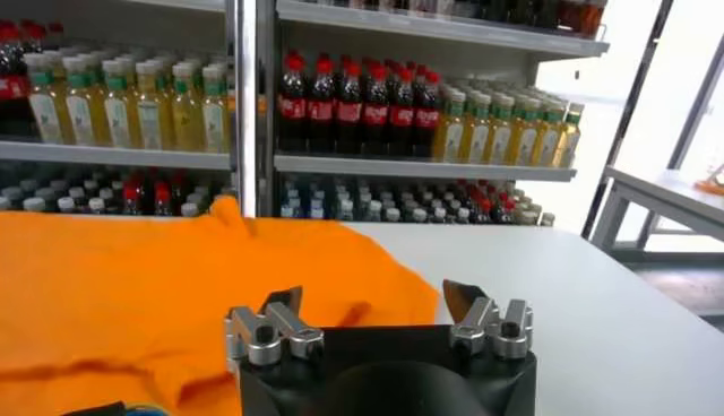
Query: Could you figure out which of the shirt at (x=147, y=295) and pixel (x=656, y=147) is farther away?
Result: pixel (x=656, y=147)
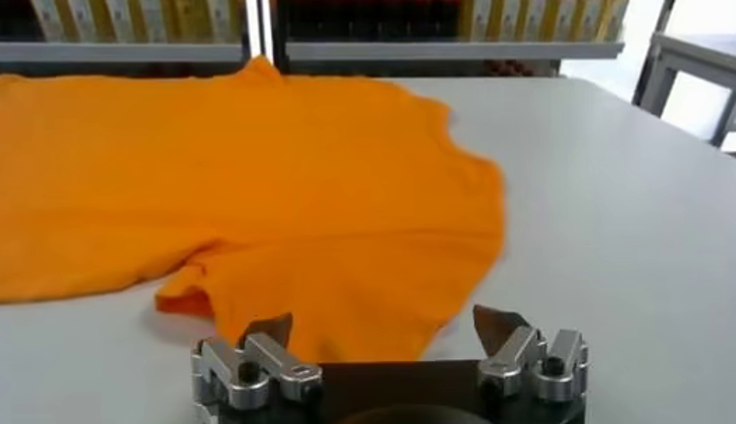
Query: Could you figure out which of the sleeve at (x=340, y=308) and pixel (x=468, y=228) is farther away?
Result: pixel (x=468, y=228)
